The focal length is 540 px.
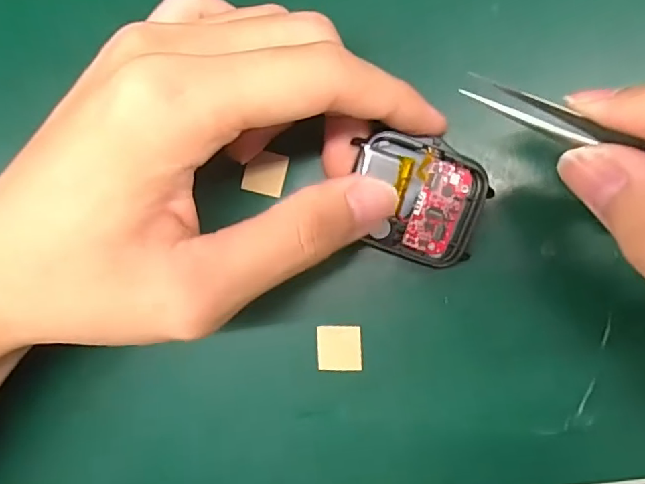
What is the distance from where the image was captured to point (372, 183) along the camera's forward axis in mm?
159

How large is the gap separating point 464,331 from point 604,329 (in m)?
0.043

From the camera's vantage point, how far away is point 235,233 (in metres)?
0.145

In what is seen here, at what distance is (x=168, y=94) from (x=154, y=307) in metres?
0.054

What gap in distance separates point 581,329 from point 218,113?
13.3 cm

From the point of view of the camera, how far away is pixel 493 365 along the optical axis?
0.184 m

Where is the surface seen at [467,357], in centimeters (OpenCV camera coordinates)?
(4.9, 3.9, 18.6)

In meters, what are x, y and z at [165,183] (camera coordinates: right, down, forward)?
(-0.040, -0.015, 0.135)

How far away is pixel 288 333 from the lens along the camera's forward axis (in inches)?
7.55

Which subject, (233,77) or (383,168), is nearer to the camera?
(233,77)

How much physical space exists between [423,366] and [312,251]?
6.7 centimetres

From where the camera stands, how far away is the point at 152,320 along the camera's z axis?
140 millimetres

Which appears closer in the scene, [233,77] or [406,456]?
[233,77]

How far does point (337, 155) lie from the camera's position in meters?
0.179

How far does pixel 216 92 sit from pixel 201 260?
0.043 meters

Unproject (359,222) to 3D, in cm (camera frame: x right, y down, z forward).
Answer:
(1.1, -0.6, 15.9)

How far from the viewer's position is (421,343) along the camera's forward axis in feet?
0.615

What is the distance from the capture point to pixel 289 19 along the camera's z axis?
15.8 cm

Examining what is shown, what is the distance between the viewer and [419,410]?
186 millimetres

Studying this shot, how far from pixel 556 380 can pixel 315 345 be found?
0.081m
